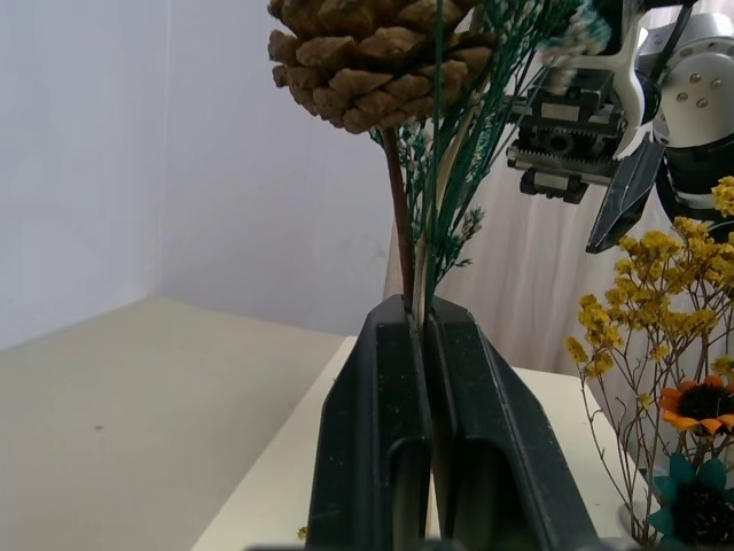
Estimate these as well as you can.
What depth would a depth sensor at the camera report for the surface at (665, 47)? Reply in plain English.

The camera is 252 millimetres from the surface at (665, 47).

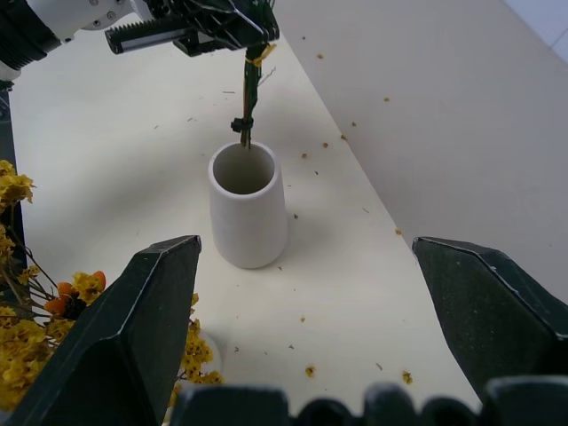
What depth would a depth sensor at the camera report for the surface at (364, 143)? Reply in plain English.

The camera is 466 millimetres from the surface at (364, 143).

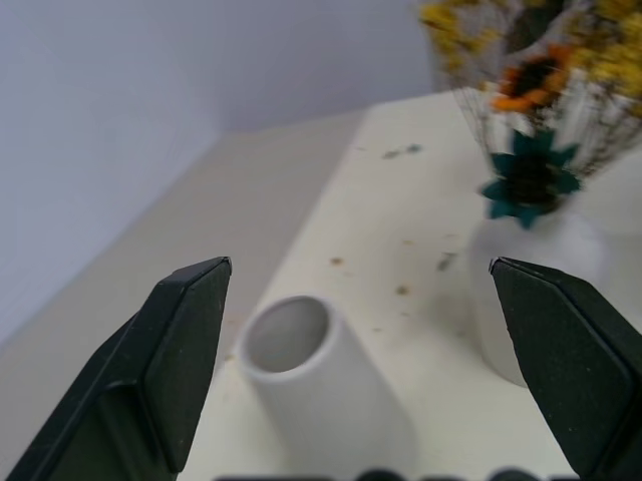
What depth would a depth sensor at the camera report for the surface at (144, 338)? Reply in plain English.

The camera is 65 millimetres from the surface at (144, 338).

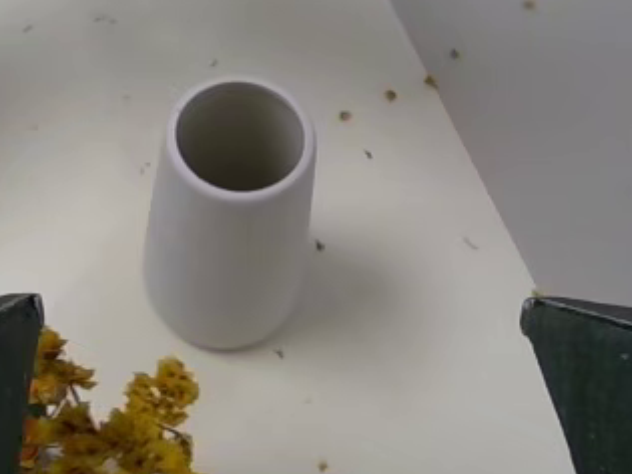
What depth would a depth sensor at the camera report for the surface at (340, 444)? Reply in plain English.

The camera is 385 millimetres from the surface at (340, 444).

